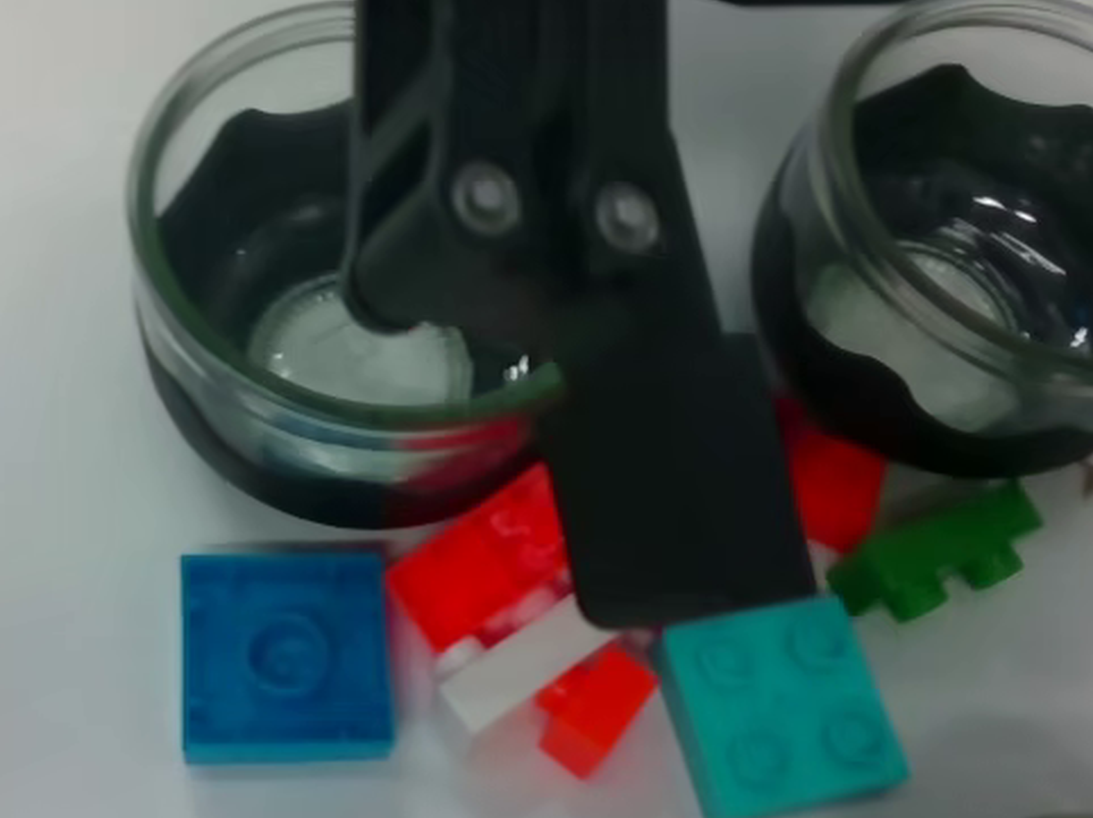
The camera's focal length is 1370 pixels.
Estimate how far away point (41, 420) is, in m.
0.23
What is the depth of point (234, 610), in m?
0.21
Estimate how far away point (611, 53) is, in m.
0.12
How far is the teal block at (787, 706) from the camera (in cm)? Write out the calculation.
True span ≈ 3.2 cm
Edges: (676, 733), (877, 686)
Span in pixels = √((877 - 676)² + (733 - 686)²) = 206 px
Distance from the camera = focal length · true span / span in pixels = 1370 · 3.2 / 206 = 21.3 cm
